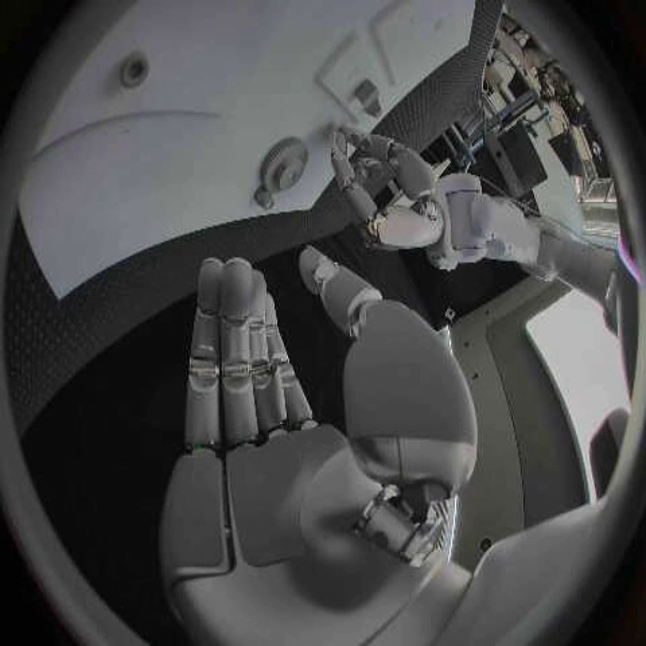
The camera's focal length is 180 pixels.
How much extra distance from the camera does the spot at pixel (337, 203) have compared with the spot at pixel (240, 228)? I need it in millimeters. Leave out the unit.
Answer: 196
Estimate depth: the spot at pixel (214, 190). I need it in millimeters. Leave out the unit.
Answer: 138
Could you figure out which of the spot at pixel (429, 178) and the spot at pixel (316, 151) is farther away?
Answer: spot at pixel (316, 151)
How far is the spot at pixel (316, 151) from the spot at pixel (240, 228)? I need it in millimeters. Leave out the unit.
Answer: 135
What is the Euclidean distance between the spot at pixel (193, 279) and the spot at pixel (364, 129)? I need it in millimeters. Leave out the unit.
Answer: 314
